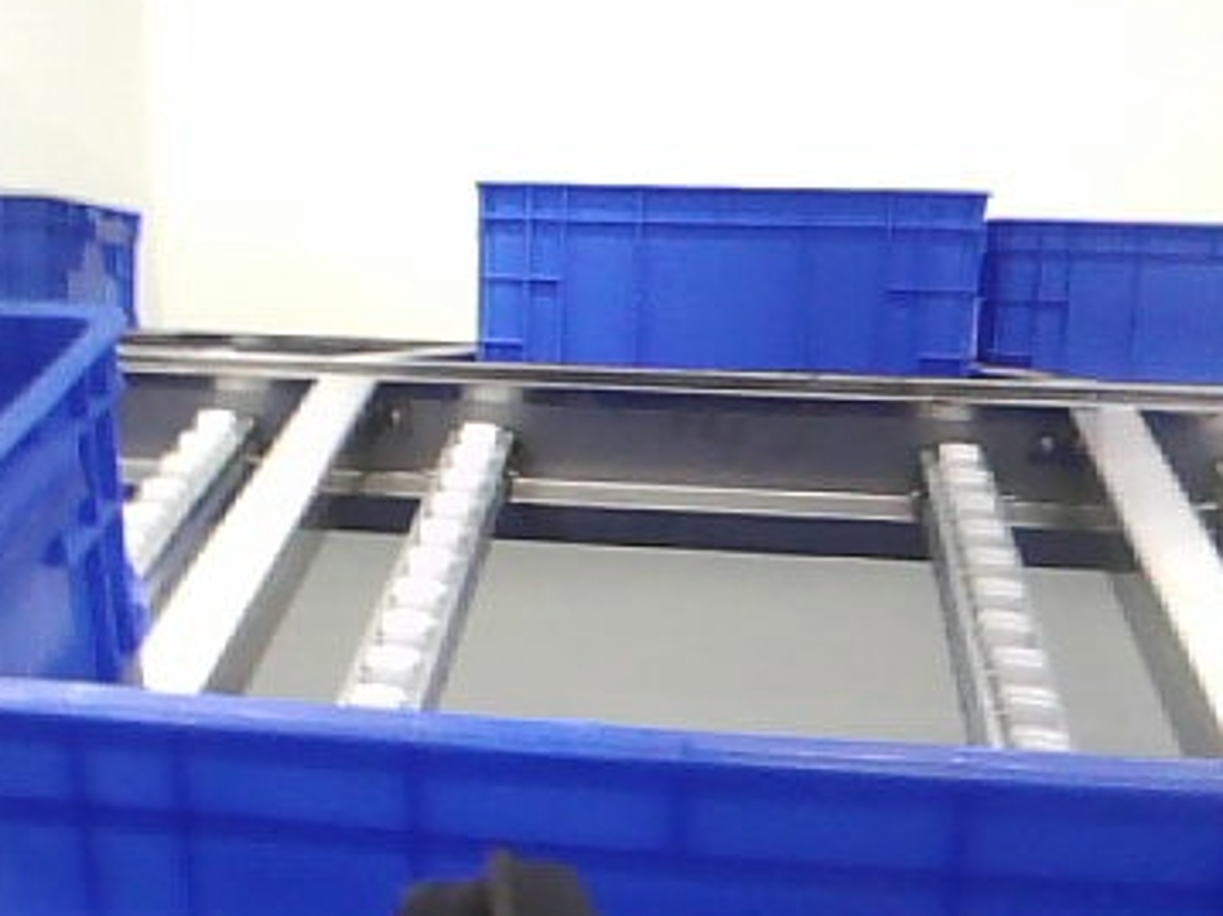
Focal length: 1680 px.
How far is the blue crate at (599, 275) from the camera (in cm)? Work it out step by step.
Actual size ≈ 42.4 cm
Edge pixels: (484, 274), (976, 283)
Size in pixels = √((976 − 484)² + (283 − 274)²) = 492 px
Distance from the camera = focal length × actual size / size in pixels = 1680 × 42.4 / 492 = 144.8 cm
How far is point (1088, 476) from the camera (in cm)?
104.9
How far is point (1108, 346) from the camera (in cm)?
177.3
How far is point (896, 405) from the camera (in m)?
1.084
